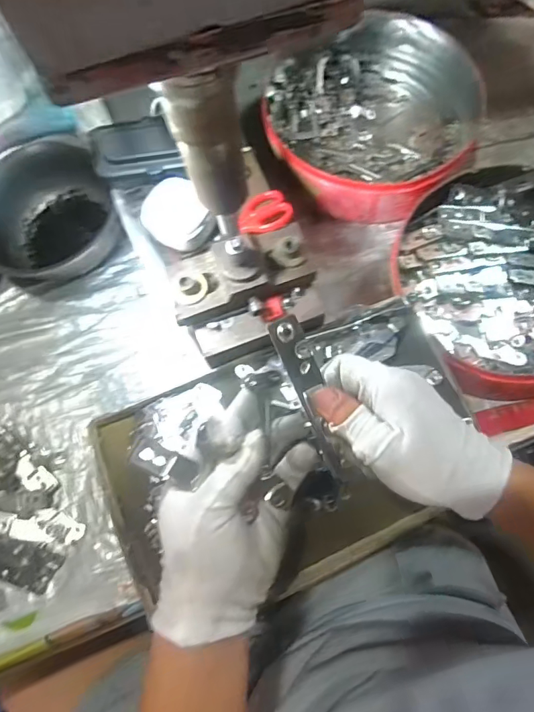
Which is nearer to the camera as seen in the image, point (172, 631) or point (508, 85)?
point (172, 631)

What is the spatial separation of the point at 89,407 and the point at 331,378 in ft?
1.016

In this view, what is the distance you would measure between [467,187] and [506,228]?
2.42 inches

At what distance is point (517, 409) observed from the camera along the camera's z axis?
44.5 centimetres

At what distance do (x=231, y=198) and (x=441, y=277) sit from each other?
0.958 feet

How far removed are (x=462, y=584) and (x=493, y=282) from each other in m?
0.335

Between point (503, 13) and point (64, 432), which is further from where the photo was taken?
point (503, 13)

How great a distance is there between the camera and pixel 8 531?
0.440m

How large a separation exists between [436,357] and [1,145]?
1.606 ft

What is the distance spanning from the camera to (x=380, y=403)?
26.1 cm

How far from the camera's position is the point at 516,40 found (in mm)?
622

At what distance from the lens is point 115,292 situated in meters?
0.532

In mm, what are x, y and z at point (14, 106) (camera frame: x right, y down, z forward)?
(-253, -250, 515)

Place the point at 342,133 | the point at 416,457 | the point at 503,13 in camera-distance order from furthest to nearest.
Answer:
the point at 503,13 > the point at 342,133 > the point at 416,457

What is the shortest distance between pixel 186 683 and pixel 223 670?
0.074 ft

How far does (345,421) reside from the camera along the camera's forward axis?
0.263 m

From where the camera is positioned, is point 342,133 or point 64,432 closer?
point 64,432

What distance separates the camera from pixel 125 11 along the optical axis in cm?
14.4

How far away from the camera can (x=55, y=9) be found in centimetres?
13.7

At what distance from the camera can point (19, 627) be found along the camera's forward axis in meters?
0.412

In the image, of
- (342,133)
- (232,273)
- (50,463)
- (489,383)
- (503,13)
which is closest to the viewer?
(232,273)

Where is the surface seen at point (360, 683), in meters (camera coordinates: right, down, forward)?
(0.074, 0.257, 0.324)

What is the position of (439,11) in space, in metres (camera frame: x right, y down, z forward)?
(0.246, -0.478, 0.656)
